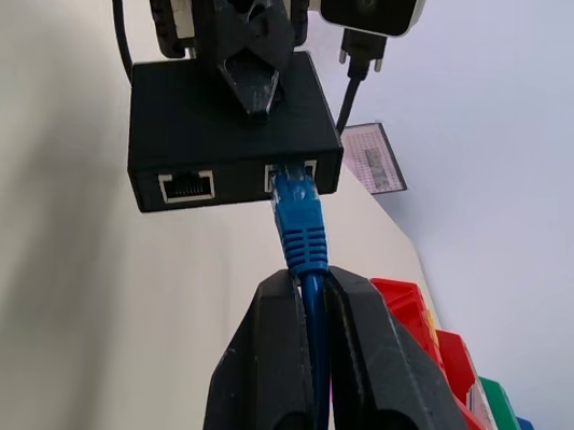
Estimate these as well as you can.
Q: Teleop here, how wide is the square port near (183, 186) so I can set the jaws in millimetres? A rough figure will do. Number only.
A: 15
Q: Say how far the small black box near (198, 152) is from the square port near (183, 186). I need it in millimetres. A rough figure will do. Number only.
A: 11
Q: depth of the small black box
I need it in millimetres. A rough figure will do. Number only.
A: 107
Q: How far off is the square port near (183, 186) from whoever took this picture in millimetres? A rough figure will do. Number only.
A: 114
